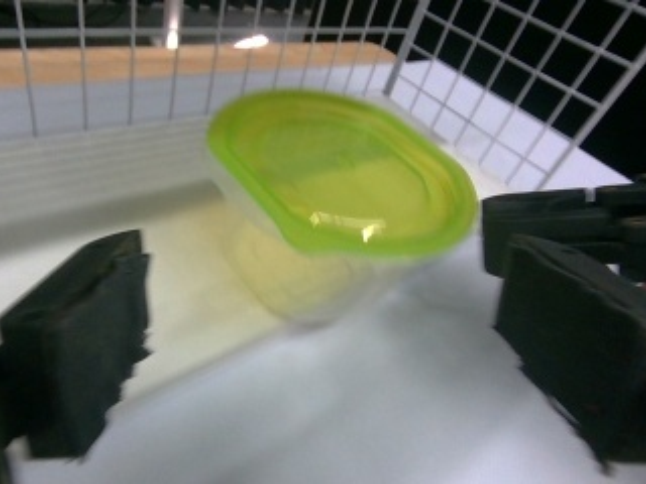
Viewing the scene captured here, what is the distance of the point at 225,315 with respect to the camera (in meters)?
0.178

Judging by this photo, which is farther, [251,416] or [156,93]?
[156,93]

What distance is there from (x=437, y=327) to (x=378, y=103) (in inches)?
8.55

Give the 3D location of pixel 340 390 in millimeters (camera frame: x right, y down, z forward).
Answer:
(7, 63, 187)

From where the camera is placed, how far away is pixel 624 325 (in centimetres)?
6.9

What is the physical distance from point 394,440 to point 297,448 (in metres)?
0.041

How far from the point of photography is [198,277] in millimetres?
187

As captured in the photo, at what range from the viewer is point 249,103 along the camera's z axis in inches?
7.37

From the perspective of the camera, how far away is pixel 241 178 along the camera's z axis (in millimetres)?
145

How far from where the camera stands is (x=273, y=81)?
362 millimetres

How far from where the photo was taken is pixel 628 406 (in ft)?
0.225

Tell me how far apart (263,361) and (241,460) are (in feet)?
0.136

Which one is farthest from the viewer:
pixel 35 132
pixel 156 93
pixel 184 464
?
pixel 156 93

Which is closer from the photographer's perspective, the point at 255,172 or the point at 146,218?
the point at 255,172

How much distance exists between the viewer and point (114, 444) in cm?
14.3

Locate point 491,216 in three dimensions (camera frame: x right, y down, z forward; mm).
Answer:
(64, -10, 175)

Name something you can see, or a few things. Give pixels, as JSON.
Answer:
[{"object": "clear container", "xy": [330, 216]}]

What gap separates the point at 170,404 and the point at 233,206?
0.343 feet
